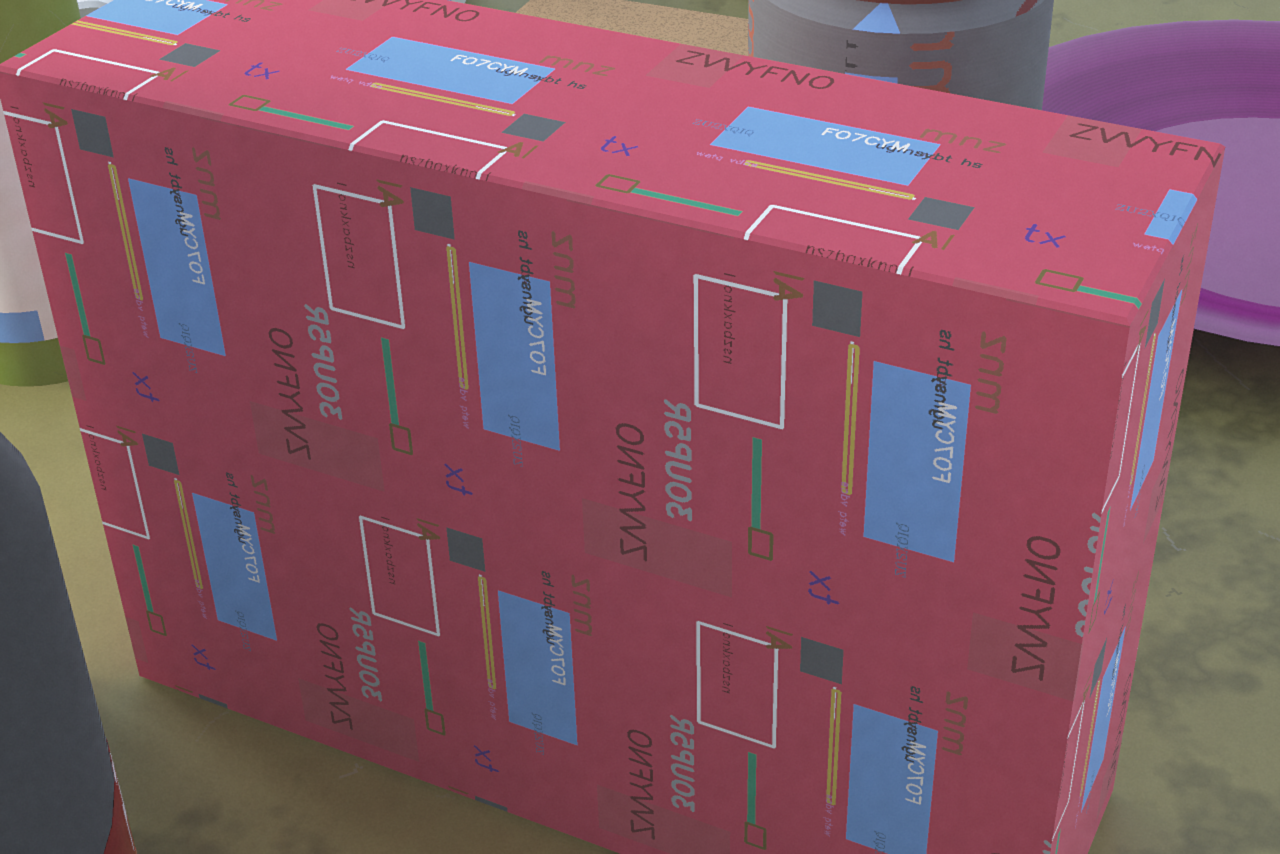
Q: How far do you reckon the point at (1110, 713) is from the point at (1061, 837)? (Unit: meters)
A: roughly 0.032 m
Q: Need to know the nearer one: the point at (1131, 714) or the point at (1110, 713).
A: the point at (1110, 713)
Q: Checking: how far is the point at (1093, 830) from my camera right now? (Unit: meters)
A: roughly 0.389 m
